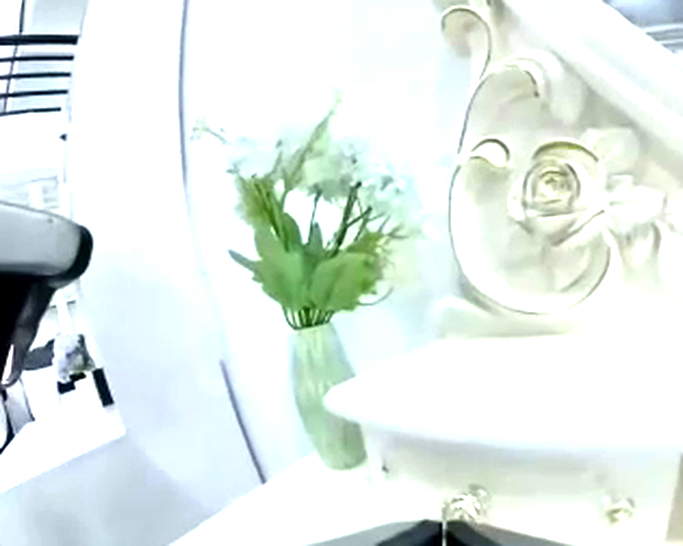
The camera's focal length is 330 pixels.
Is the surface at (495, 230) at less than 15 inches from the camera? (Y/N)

Y.

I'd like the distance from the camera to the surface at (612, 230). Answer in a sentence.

In camera coordinates, the surface at (612, 230) has a depth of 6.5 inches.

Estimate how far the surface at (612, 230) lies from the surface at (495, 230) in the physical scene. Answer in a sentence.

The vector from the surface at (495, 230) to the surface at (612, 230) has a length of 3.3 inches.

